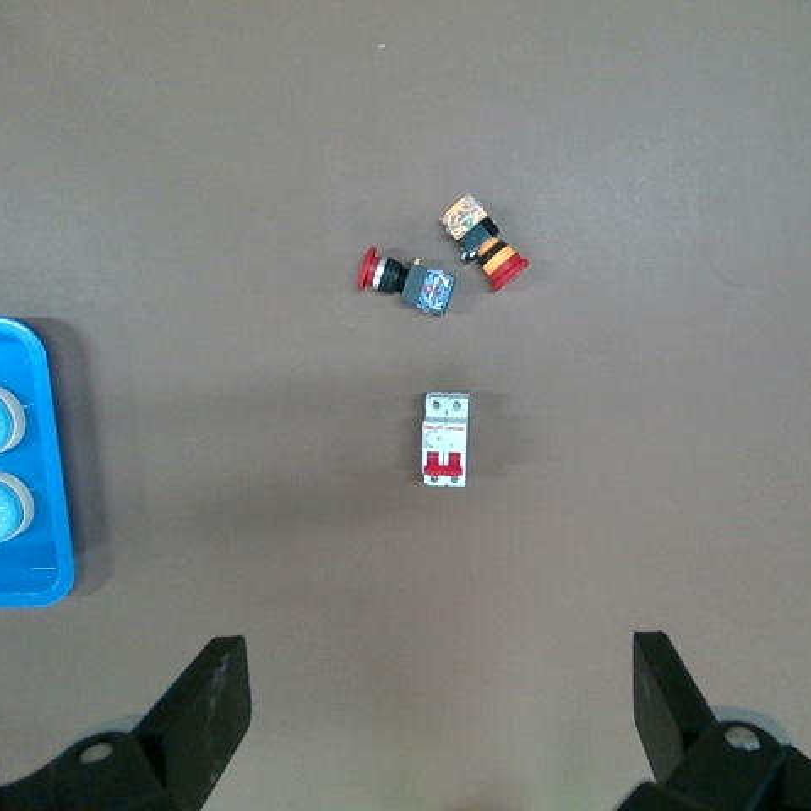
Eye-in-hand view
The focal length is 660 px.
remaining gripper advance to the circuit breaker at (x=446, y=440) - 36.7 centimeters
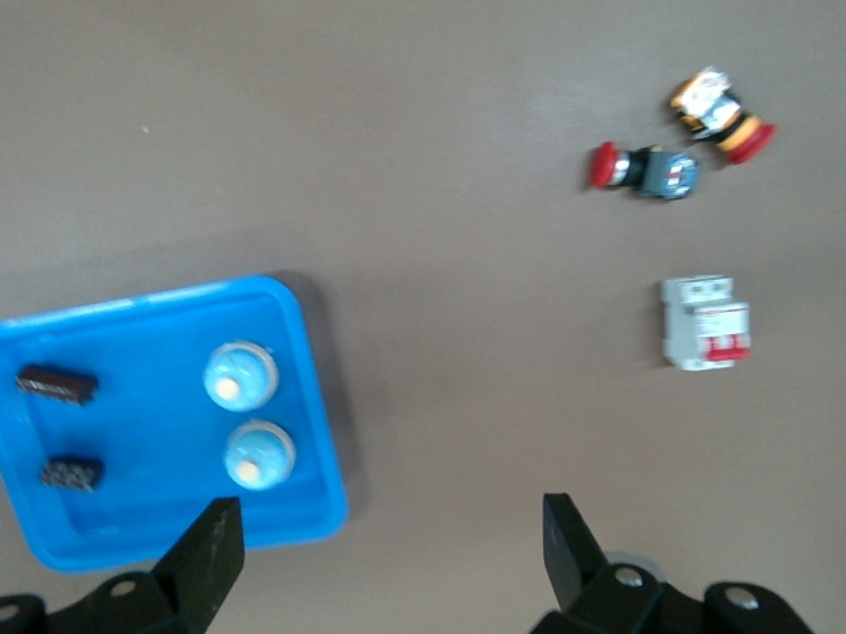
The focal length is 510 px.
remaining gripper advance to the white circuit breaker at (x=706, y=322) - 24.1 centimeters
